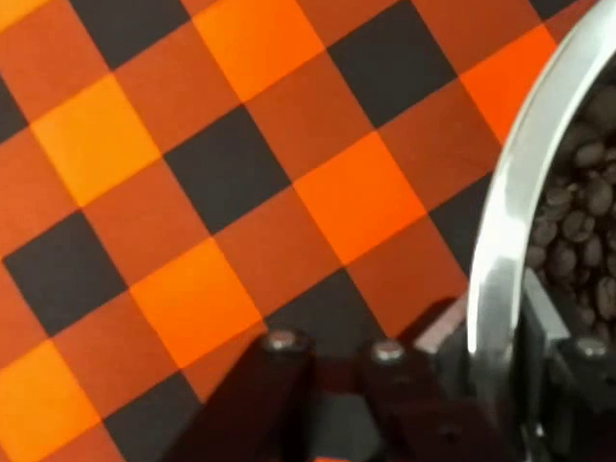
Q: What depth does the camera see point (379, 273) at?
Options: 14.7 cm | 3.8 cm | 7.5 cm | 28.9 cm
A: 28.9 cm
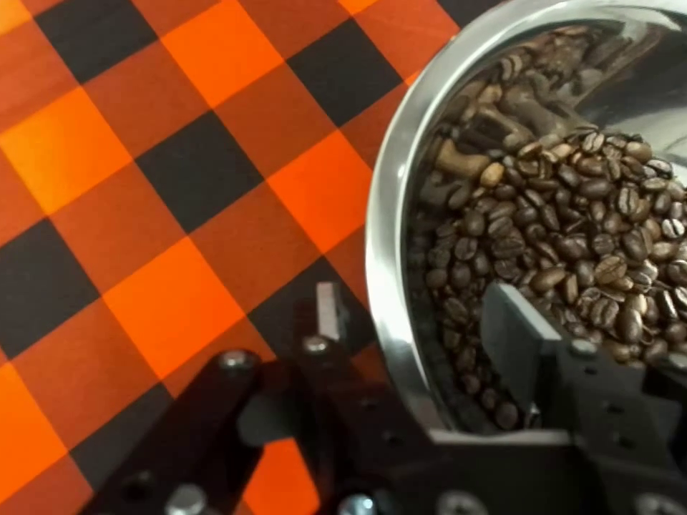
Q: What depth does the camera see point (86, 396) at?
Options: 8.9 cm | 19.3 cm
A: 19.3 cm
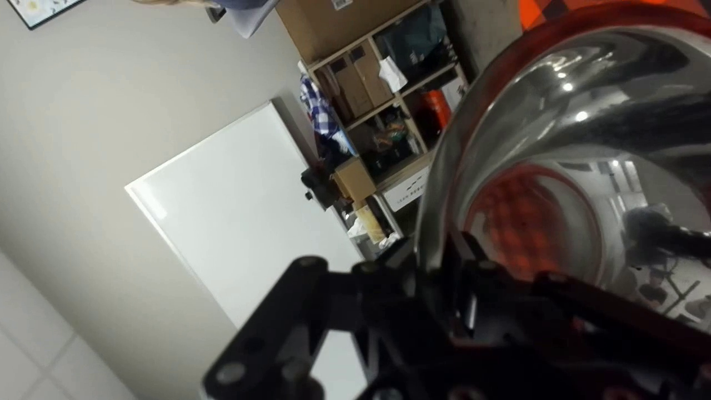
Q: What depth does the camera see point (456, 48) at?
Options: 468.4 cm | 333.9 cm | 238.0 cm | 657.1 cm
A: 238.0 cm
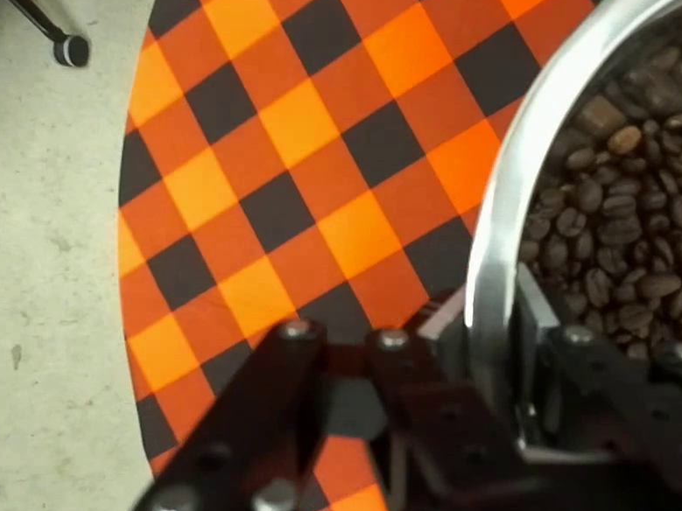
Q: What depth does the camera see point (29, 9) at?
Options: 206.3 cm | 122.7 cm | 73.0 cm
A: 122.7 cm
